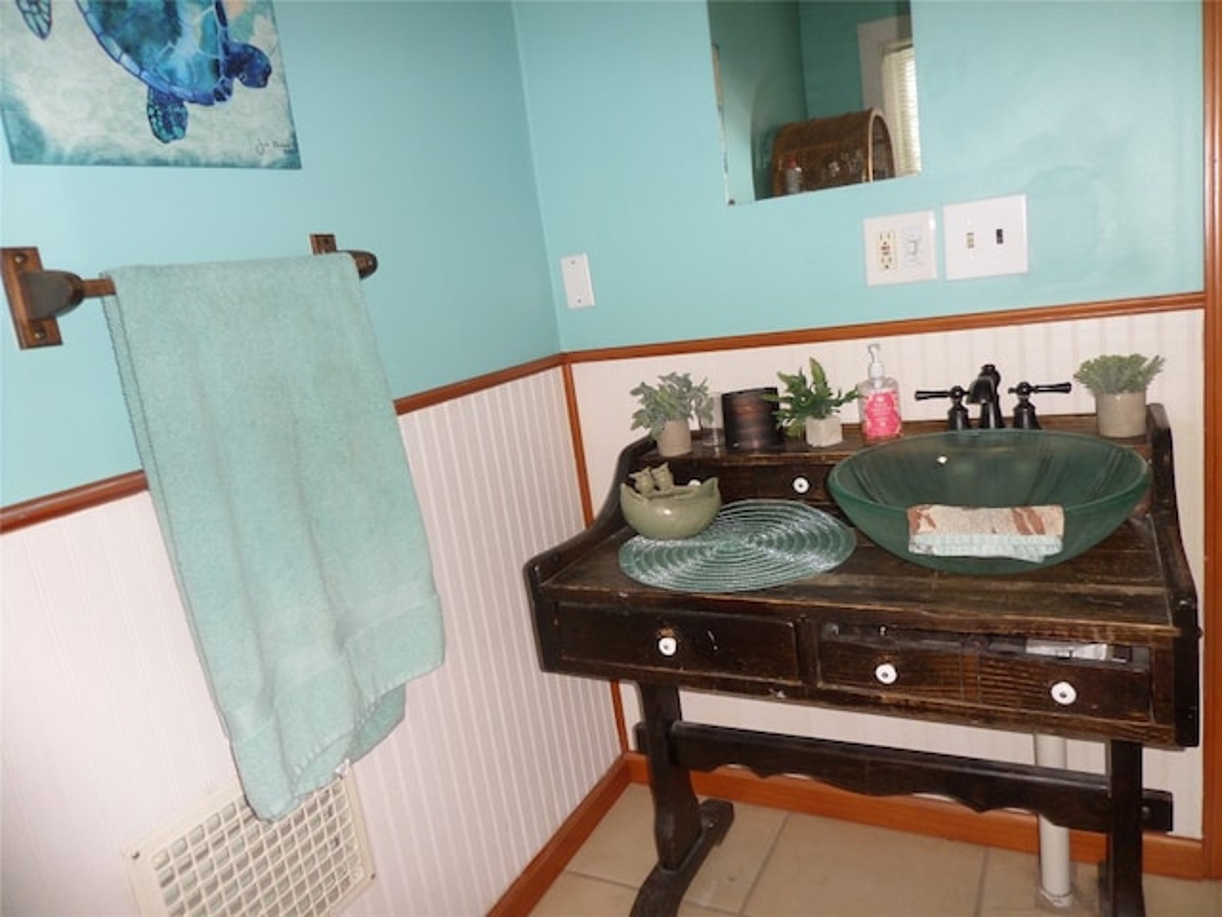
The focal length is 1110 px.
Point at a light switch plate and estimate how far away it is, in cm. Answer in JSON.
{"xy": [986, 237], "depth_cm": 163.4}
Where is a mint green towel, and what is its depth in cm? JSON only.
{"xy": [281, 507], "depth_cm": 129.7}
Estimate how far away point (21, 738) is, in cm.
119.2
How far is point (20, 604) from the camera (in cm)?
118.6
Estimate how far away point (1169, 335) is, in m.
1.562
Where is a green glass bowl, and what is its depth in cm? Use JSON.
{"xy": [991, 484], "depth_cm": 156.3}
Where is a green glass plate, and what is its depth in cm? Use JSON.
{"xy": [743, 549], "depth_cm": 152.0}
